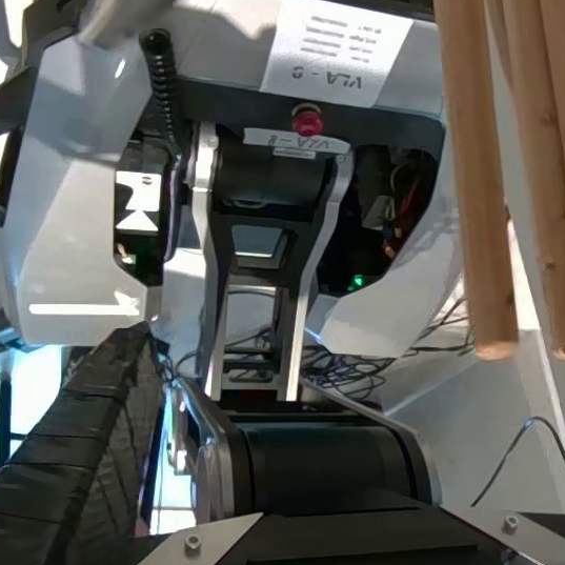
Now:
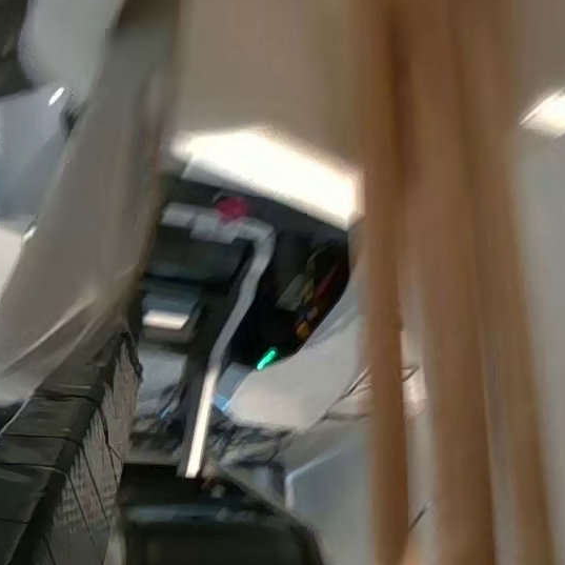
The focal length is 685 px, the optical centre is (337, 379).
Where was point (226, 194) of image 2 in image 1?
[304, 105]
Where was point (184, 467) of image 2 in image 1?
[284, 392]
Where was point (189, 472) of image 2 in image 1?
[289, 397]
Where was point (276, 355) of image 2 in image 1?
[363, 281]
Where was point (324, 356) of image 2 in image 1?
[413, 275]
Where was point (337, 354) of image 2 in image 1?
[427, 272]
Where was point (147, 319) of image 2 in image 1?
[237, 251]
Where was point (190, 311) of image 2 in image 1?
[277, 241]
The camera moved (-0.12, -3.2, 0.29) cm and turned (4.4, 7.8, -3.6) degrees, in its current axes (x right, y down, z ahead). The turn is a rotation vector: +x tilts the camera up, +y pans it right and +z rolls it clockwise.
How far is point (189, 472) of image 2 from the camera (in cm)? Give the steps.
Same point in image 1: (289, 397)
Lens distortion: small
With the camera's turn undone = (289, 397) rotated by (-4.4, -7.8, 3.6) degrees = (191, 445)
Parallax in y = 445 - 472 = -27 px
Pixels from centre = 445 - 379 = 66 px
Depth = (focal length * move down - pixels from centre * move ahead) / parallax = (685 * (-3.2) - 66 * 0.29) / (-27) = (-2192 - 19.14) / (-27) = -2211.14 / (-27) = 81.9 cm
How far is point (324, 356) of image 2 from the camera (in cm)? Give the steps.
Same point in image 1: (413, 275)
Lens distortion: small
With the camera's turn undone = (413, 275) rotated by (-4.4, -7.8, 3.6) degrees = (324, 331)
Parallax in y = 331 - 356 = -25 px
Pixels from centre = 331 - 379 = -48 px
Depth = (focal length * move down - pixels from centre * move ahead) / parallax = (685 * (-3.2) - (-48) * 0.29) / (-25) = (-2192 - (-13.92)) / (-25) = -2178.08 / (-25) = 87.1 cm
